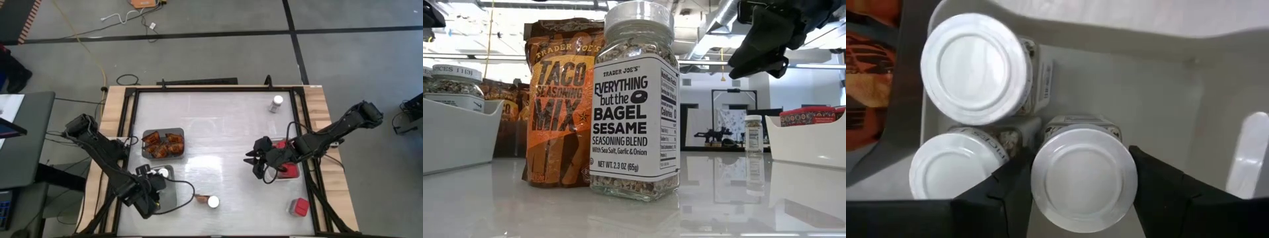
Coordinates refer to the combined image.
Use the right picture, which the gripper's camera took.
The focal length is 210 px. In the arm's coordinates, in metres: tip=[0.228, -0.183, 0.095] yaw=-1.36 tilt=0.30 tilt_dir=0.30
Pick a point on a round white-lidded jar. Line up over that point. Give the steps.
Round white-lidded jar: pixel (1085, 175)
Going straight down, the gripper lands at: (1079, 158)
Offset right in the image ~ 0.001 m
Offset up in the image ~ -0.002 m
Image right, in the arm's axes = (cos(yaw), sin(yaw)) = (cos(-1.36), sin(-1.36)) = (0.209, -0.978)
Image up, in the arm's axes = (-sin(yaw), cos(yaw)) = (0.978, 0.209)
Move = offset right * image right + offset up * image up = 0.001 * (0.209, -0.978) + (-0.002) * (0.978, 0.209) = (-0.002, -0.001) m
New position = tip + move = (0.228, -0.183) + (-0.002, -0.001) = (0.226, -0.184) m
Distance to move = sqrt((-0.002)**2 + (-0.001)**2) = 0.002 m
Lined up before moving (within 0.02 m)? 0.002 < 0.02, so yes
